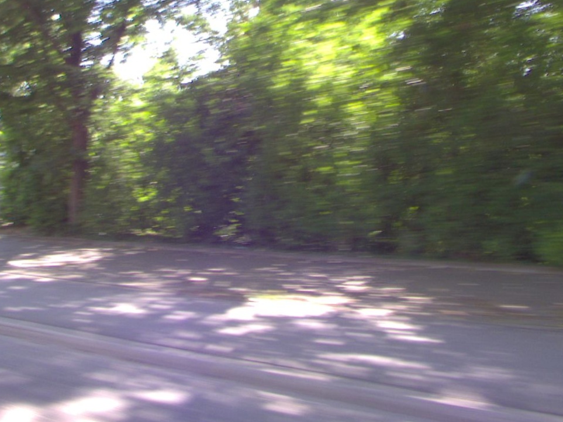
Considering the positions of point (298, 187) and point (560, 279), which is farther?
point (298, 187)

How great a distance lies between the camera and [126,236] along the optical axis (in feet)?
43.3

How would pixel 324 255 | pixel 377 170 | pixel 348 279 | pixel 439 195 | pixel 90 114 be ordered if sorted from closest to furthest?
1. pixel 348 279
2. pixel 439 195
3. pixel 324 255
4. pixel 377 170
5. pixel 90 114

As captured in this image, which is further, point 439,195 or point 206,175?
point 206,175

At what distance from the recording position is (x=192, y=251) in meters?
11.7

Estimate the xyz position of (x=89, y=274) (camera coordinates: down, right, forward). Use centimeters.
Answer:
(95, -297, 864)

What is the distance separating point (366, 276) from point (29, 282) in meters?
4.96

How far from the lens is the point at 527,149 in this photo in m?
9.32

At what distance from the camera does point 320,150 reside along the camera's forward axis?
11.0 metres

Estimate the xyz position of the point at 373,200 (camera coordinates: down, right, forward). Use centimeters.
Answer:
(-21, 172, 1132)

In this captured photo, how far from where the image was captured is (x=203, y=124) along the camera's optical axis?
13031 mm

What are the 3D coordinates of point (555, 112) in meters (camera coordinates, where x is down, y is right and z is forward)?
(-1.43, 4.05, 9.12)

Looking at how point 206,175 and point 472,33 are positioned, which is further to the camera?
point 206,175

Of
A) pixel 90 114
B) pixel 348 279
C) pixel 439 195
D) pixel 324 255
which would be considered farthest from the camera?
pixel 90 114

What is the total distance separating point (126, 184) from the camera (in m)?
13.3

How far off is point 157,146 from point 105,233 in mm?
2825

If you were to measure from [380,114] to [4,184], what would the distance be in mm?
11147

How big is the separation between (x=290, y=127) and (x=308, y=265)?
95.0 inches

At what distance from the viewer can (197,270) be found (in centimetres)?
941

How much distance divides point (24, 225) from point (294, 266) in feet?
30.7

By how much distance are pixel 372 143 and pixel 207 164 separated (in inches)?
136

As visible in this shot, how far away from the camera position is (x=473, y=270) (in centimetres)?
954

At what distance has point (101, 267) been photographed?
933 centimetres
